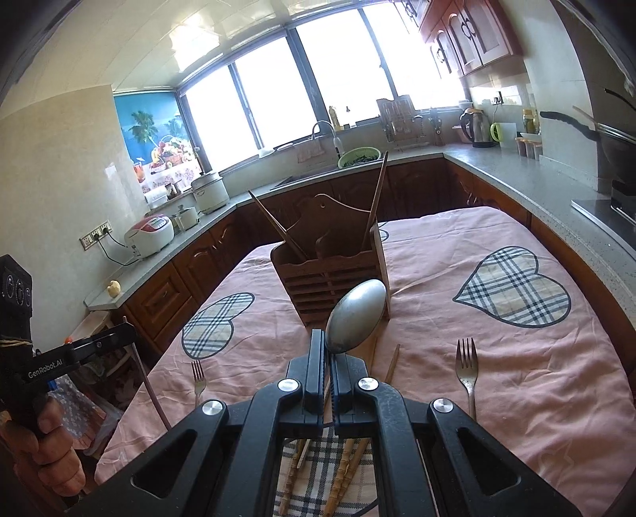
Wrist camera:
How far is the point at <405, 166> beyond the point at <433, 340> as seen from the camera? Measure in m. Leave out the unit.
0.993
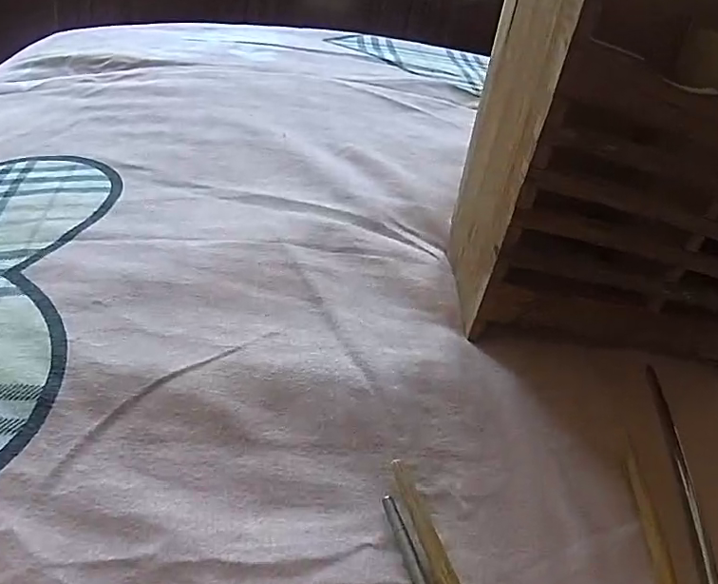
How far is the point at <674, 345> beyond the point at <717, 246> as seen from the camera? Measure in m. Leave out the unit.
0.034
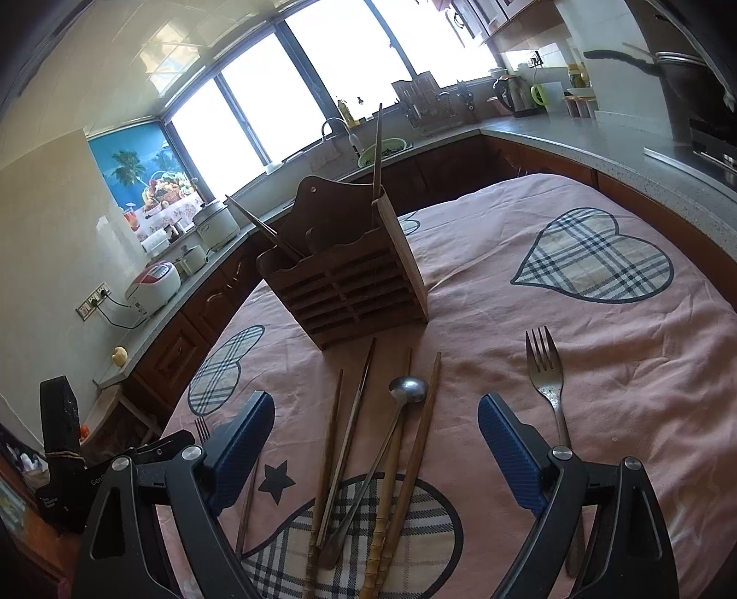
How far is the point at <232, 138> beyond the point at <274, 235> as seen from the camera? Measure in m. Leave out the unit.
1.501
